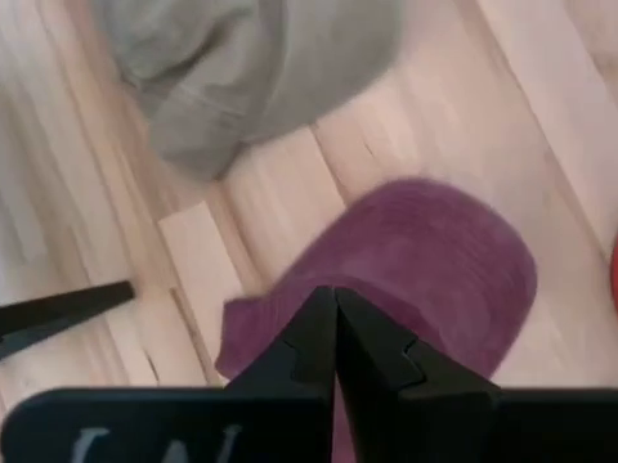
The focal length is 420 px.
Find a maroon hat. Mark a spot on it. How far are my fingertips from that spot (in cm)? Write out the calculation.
Where the fingertips would meet: pixel (336, 308), depth ≈ 11.0 cm
Maroon hat: pixel (424, 278), depth ≈ 24.3 cm
Ahead = object depth - fingertip depth = 24.3 - 11.0 = 13.3 cm
Right of the fingertips ≈ 6.3 cm
Down from the fingertips ≈ 0.6 cm
Straight-line distance = sqrt(ahead^2 + right^2 + down^2) = sqrt(13.3^2 + 6.3^2 + 0.6^2) = 14.7 cm
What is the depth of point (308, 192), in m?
0.301
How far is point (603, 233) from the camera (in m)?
0.268
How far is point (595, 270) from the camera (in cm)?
26.8
